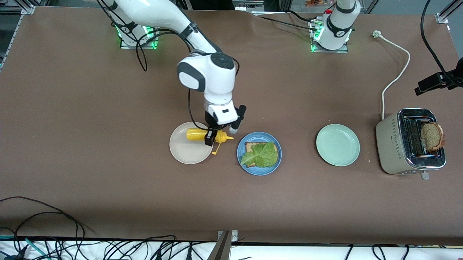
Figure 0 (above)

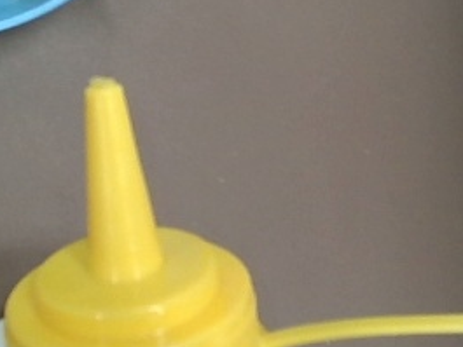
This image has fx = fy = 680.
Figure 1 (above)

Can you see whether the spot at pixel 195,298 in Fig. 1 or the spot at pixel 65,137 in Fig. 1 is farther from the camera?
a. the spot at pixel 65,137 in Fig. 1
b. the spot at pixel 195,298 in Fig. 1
a

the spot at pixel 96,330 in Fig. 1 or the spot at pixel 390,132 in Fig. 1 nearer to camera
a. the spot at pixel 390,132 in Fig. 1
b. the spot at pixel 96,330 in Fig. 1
b

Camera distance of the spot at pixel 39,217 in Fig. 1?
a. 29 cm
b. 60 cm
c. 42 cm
a

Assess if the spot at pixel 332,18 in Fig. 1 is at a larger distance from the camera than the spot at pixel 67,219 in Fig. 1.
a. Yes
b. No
a

